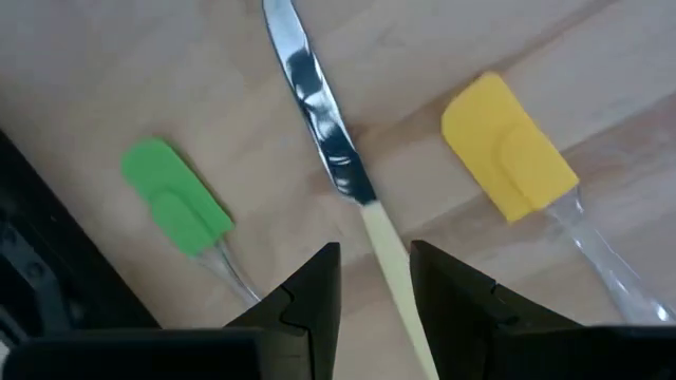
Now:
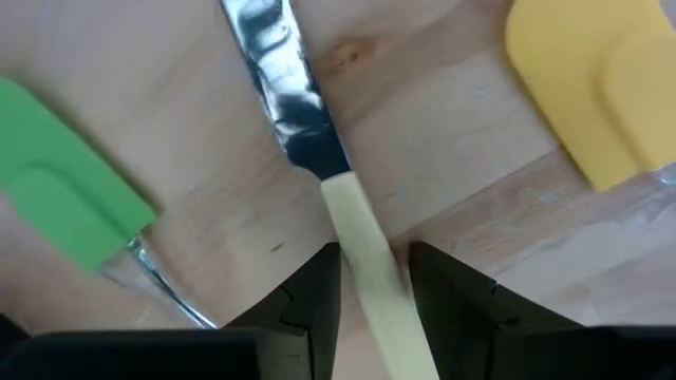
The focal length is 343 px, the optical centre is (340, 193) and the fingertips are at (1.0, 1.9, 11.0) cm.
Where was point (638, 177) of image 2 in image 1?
[533, 214]
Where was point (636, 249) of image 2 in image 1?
[544, 261]
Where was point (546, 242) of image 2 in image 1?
[485, 254]
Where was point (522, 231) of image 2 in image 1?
[466, 246]
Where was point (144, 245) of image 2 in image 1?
[222, 244]
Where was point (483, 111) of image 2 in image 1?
[435, 168]
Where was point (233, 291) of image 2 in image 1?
[274, 278]
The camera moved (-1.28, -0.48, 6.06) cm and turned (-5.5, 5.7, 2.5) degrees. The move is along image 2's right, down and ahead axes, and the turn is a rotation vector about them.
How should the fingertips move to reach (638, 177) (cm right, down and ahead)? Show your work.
Same point in image 1: (533, 214)
Lens distortion: small
Without the rotation = (533, 214) rotated by (5.5, -5.7, -2.5) degrees = (490, 174)
Disparity in x = 490 - 638 = -148 px
Pixels from centre = 490 - 340 = 150 px
Depth = (focal length * move right - pixels from centre * move ahead) / disparity = (343 * (-1.28) - 150 * 6.06) / (-148) = (-439.04 - 909) / (-148) = -1348.04 / (-148) = 9.1 cm
Right of the camera = (x - centre x) * depth / focal length = (638 - 340) * 9.1 / 343 = 7.9 cm
Down from the camera = (y - centre y) * depth / focal length = (177 - 193) * 9.1 / 343 = -0.4 cm
Offset = (right, down, depth) - fingertips = (7.9, -0.4, 9.1) - (1.0, 1.9, 11.0) = (6.9, -2.3, -1.9) cm
Between the fingers? no
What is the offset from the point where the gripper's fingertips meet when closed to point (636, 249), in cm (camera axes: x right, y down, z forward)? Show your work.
Same point in image 1: (544, 261)
Lens distortion: small
Without the rotation = (544, 261) rotated by (5.5, -5.7, -2.5) degrees = (500, 217)
Disparity in x = 500 - 636 = -136 px
Pixels from centre = 500 - 340 = 160 px
Depth = (focal length * move right - pixels from centre * move ahead) / disparity = (343 * (-1.28) - 160 * 6.06) / (-136) = (-439.04 - 969.6) / (-136) = -1408.64 / (-136) = 10.4 cm
Right of the camera = (x - centre x) * depth / focal length = (636 - 340) * 10.4 / 343 = 9.0 cm
Down from the camera = (y - centre y) * depth / focal length = (249 - 193) * 10.4 / 343 = 1.7 cm
Offset = (right, down, depth) - fingertips = (9.0, 1.7, 10.4) - (1.0, 1.9, 11.0) = (8.0, -0.2, -0.6) cm
Between the fingers? no
